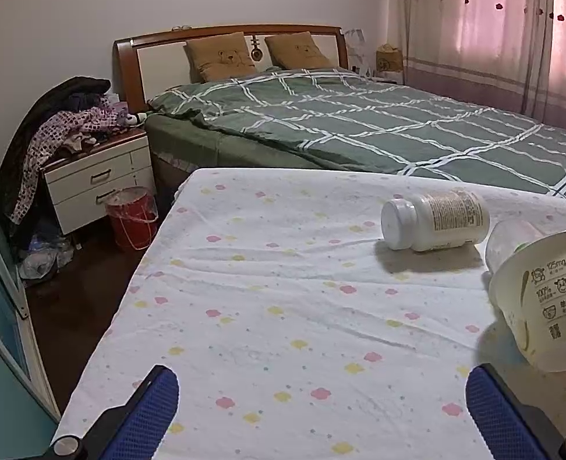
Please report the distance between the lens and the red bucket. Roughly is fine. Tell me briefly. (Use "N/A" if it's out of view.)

Roughly 1.63 m from the viewpoint.

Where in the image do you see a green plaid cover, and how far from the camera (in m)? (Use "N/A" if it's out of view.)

(368, 128), 1.31 m

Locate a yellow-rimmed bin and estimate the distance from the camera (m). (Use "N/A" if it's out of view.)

N/A

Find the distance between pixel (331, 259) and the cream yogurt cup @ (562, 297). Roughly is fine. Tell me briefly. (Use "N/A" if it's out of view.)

0.17 m or so.

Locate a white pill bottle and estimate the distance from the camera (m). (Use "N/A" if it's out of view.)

(434, 227), 0.25 m

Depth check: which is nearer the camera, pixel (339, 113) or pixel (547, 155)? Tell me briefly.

Going with pixel (547, 155).

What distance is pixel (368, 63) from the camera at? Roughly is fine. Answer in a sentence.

I'd estimate 3.18 m.

